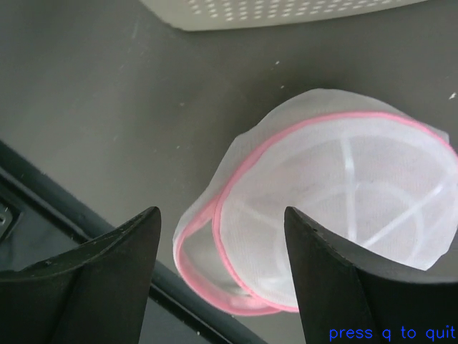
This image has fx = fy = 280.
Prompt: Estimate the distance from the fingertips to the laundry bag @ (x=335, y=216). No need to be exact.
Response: about 65 mm

